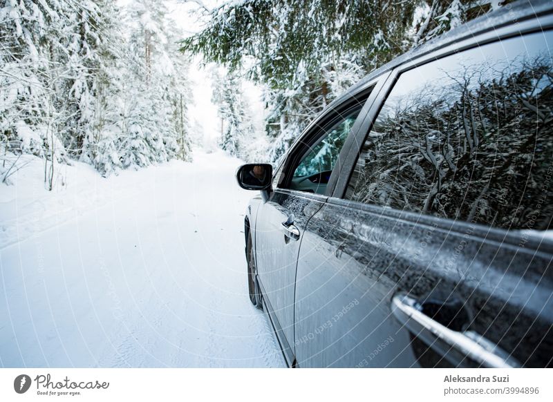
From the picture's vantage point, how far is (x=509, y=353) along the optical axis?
0.48 metres

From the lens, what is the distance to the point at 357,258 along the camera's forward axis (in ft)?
2.97

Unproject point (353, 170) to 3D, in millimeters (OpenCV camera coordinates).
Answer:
(370, -144, 1300)

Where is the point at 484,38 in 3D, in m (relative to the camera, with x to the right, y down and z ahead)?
(0.62, -0.48, 0.80)

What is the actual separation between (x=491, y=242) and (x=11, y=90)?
394 inches

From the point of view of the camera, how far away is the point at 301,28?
498 centimetres

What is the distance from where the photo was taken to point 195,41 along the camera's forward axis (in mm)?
5523

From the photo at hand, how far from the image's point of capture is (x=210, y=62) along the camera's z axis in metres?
5.90

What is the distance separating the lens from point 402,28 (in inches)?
191

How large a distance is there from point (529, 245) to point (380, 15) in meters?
5.33

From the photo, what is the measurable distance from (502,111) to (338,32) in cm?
504

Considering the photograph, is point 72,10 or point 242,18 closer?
point 242,18

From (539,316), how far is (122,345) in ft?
9.01

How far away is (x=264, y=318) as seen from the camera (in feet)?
8.91

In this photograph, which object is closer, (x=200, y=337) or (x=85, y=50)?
(x=200, y=337)

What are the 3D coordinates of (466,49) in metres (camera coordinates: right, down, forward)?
(0.61, -0.49, 0.87)

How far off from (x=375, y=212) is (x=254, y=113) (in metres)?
42.9

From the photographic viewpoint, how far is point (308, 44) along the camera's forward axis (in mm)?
5234

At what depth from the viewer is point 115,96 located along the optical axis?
1554 centimetres

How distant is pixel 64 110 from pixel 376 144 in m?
11.2

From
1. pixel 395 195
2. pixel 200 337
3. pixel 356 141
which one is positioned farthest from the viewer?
pixel 200 337

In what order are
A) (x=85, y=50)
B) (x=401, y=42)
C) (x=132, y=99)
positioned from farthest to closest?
(x=132, y=99), (x=85, y=50), (x=401, y=42)

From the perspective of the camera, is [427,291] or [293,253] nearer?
[427,291]
